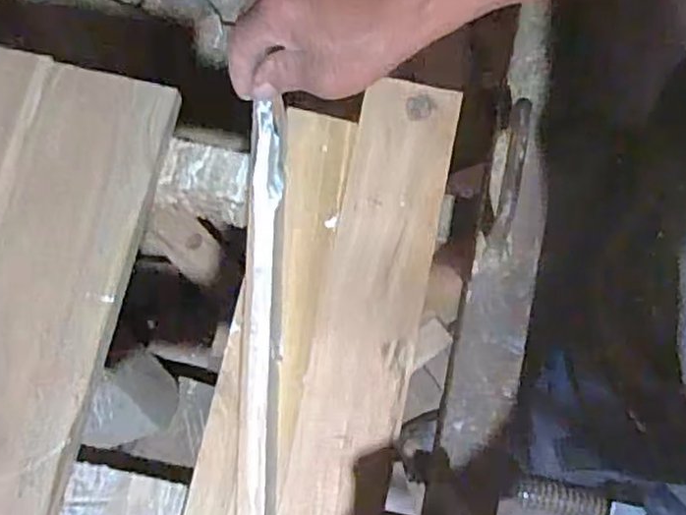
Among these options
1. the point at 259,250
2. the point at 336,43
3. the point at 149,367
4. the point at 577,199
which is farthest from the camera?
the point at 149,367

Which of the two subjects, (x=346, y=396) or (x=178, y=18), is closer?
(x=346, y=396)

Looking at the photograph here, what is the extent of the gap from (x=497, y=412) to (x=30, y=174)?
1.486 feet

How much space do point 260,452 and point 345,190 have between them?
247mm

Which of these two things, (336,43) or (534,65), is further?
(534,65)

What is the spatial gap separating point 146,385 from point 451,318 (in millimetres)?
546

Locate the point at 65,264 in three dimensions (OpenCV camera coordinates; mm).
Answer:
(-241, 7, 619)

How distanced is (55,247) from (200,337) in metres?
0.590

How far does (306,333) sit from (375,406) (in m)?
0.087

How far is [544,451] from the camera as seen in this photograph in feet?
1.922

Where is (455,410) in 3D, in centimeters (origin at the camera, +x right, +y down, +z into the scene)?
(8.8, 11.9, 52.8)

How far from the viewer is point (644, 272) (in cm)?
59.9

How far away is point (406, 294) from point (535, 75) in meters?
0.219

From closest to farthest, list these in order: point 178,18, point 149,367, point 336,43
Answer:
point 336,43
point 149,367
point 178,18

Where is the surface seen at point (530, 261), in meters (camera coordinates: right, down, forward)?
(0.150, 0.004, 0.545)

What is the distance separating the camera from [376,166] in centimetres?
64.1

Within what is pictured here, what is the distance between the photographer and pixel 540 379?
2.014 ft

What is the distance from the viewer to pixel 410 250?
0.617 m

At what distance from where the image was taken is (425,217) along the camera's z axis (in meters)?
0.627

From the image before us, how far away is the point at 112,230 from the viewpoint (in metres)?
0.622

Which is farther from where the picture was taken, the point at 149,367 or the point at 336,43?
the point at 149,367

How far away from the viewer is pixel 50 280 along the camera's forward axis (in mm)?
618

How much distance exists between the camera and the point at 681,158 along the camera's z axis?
569 mm
